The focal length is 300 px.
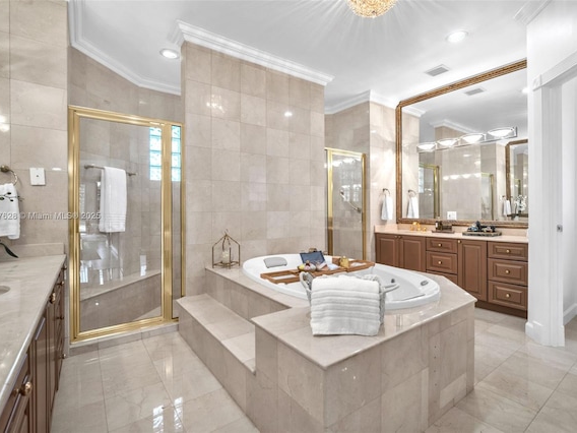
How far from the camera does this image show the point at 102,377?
2.05 meters

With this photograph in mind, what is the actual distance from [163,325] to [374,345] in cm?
215

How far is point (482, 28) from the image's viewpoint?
8.94 feet

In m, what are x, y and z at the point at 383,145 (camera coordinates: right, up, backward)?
(1.39, 1.03, -4.40)

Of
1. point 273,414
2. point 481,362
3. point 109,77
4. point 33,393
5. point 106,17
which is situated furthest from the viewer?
point 109,77

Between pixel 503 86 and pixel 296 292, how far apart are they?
11.3 feet

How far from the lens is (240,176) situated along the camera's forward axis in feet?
10.3

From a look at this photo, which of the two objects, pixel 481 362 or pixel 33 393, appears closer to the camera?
pixel 33 393

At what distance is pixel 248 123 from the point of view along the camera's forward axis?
318 cm

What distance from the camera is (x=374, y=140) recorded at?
430 cm

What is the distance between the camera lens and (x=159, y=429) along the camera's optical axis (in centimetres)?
157

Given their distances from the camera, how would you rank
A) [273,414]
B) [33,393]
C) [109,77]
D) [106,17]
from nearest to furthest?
[33,393], [273,414], [106,17], [109,77]

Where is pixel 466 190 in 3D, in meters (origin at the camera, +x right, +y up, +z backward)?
(2.25, 0.33, -3.78)

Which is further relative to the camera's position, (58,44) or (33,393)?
(58,44)

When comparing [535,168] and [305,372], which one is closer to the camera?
[305,372]

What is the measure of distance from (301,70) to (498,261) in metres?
2.94

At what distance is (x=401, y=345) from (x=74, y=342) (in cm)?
243

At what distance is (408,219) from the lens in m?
4.41

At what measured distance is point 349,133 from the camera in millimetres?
4549

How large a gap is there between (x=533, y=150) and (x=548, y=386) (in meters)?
1.73

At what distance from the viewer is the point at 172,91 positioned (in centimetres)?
389

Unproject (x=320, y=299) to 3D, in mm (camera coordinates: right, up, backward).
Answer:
(147, -377, -1384)

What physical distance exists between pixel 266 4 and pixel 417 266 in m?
3.21
